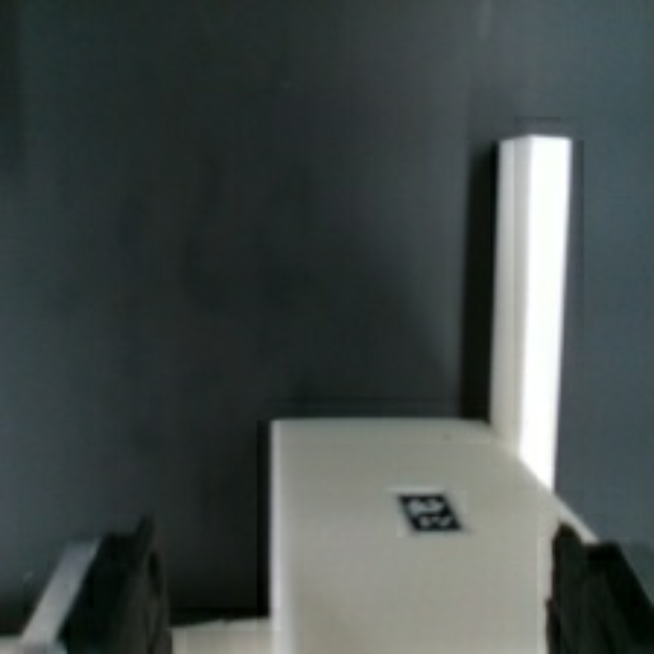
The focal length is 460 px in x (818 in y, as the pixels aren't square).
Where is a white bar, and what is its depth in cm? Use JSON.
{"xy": [535, 170], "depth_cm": 22.5}
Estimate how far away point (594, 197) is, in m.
0.264
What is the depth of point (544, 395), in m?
0.234
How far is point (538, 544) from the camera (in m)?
0.178
